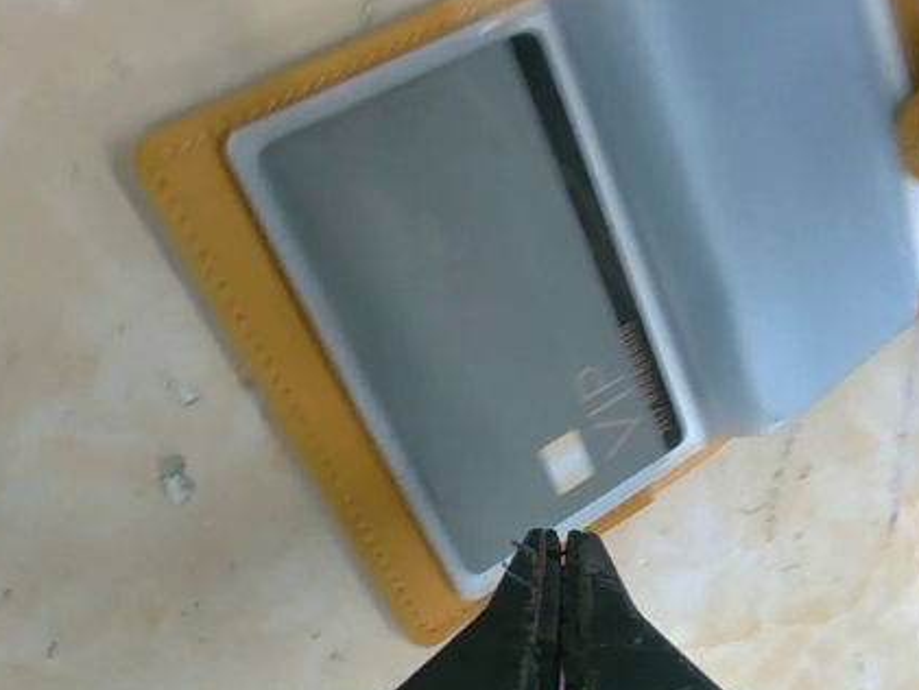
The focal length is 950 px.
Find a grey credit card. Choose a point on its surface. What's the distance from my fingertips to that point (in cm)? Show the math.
Where the fingertips would meet: at (564, 557), depth ~ 14.9 cm
Grey credit card: at (428, 206), depth ~ 16.4 cm
Ahead = object depth - fingertip depth = 16.4 - 14.9 = 1.5 cm
Right of the fingertips ~ -2.4 cm
Down from the fingertips ~ -5.9 cm
Total distance = sqrt(ahead**2 + right**2 + down**2) = sqrt(1.5**2 + (-2.4)**2 + (-5.9)**2) = 6.5 cm
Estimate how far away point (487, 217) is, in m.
0.168
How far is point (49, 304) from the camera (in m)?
0.147
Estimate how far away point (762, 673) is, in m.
0.234
